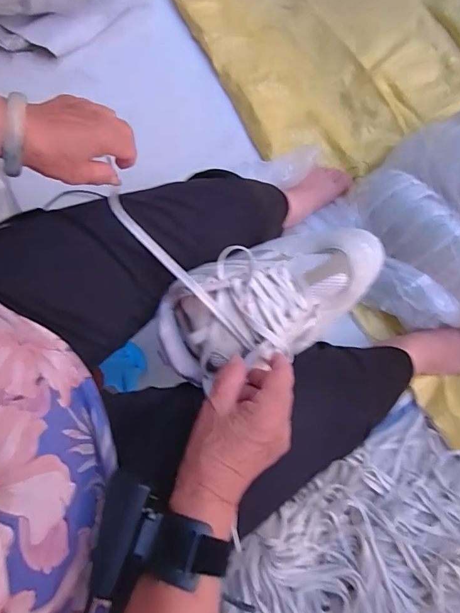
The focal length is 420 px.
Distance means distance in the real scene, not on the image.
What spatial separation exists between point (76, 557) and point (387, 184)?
669 millimetres

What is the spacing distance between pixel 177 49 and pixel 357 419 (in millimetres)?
857

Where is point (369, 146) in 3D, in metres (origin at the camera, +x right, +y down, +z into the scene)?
(0.299, -0.346, 0.832)

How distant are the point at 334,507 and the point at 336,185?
22.45 inches

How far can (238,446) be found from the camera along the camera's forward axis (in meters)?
0.325

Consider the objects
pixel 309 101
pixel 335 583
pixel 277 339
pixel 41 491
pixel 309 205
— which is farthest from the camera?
pixel 309 101

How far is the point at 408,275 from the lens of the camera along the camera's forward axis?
0.682 meters

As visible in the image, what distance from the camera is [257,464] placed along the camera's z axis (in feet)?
1.117

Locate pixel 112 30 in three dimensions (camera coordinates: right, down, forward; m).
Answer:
(-0.264, -0.630, 0.869)

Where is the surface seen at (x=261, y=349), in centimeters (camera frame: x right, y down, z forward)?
(3.1, 3.6, 39.6)

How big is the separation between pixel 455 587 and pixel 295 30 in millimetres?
1081

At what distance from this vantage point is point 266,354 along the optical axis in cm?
39.5

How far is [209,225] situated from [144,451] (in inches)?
8.54

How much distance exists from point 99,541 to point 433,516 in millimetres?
593

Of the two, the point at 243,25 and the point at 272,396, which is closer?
the point at 272,396

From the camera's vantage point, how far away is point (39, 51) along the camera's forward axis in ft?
2.882

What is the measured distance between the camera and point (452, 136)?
2.283 feet

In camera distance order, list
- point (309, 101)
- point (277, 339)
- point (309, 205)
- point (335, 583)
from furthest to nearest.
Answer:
1. point (309, 101)
2. point (309, 205)
3. point (335, 583)
4. point (277, 339)

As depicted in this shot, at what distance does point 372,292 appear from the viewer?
29.47 inches

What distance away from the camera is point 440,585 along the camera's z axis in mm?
679

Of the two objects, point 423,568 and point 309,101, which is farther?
point 309,101

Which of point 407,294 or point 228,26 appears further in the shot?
point 228,26

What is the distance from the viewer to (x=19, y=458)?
0.295 meters
